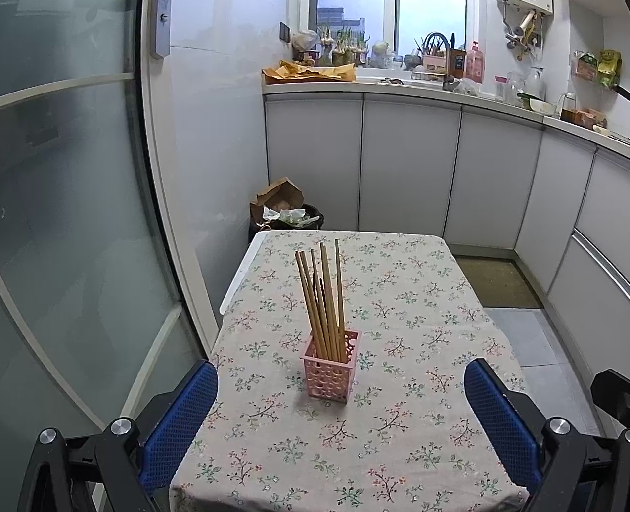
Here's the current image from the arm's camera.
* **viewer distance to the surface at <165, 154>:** 0.394 m
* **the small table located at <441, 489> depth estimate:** 0.306 m
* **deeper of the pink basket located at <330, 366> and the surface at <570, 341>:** the surface at <570, 341>
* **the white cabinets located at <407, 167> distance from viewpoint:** 1.223 m
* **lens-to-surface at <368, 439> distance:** 0.394 m
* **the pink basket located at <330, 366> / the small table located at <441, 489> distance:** 0.251 m
